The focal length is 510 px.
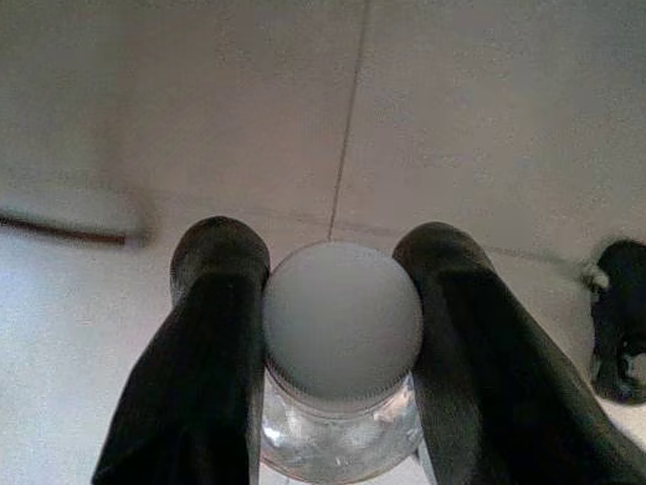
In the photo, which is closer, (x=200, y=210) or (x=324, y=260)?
(x=324, y=260)

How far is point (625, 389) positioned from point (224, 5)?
676 millimetres

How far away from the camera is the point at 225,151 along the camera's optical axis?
2.108ft

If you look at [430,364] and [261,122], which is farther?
[261,122]

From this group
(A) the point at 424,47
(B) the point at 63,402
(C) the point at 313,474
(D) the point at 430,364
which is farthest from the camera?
(B) the point at 63,402

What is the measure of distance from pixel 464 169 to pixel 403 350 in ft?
1.886

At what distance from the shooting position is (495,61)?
60.4 centimetres

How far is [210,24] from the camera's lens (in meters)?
0.625

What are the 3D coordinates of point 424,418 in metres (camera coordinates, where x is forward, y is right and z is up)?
(0.084, 0.017, -0.029)

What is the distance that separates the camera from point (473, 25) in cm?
60.0

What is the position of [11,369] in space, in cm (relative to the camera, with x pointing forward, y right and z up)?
(72.5, -46.2, -18.9)

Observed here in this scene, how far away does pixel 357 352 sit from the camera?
0.081m

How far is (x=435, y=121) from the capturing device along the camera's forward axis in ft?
2.027

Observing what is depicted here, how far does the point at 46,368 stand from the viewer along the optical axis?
71.7 cm

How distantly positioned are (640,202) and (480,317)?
0.653 metres

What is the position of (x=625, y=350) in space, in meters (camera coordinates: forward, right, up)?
(0.598, 0.349, -0.124)

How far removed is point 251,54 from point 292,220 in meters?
0.218

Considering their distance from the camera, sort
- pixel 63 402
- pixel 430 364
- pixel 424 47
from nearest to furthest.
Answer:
pixel 430 364, pixel 424 47, pixel 63 402

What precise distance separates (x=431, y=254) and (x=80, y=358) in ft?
2.429

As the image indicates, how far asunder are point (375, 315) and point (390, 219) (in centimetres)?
56.1

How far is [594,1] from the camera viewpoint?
591 mm

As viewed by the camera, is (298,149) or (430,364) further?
(298,149)

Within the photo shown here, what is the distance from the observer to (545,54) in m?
0.600
